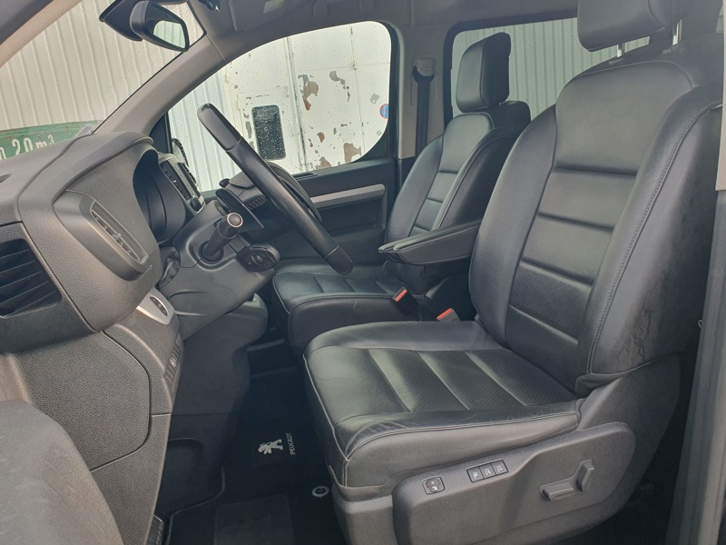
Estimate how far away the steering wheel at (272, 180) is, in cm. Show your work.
Edge pixels: (201, 107), (349, 271)
Actual span: about 39.8 cm
Span in pixels = sqrt((349 - 201)^2 + (271 - 107)^2) = 221 px
Focal length: about 540 px
Depth = focal length * actual span / span in pixels = 540 * 39.8 / 221 = 97.2 cm
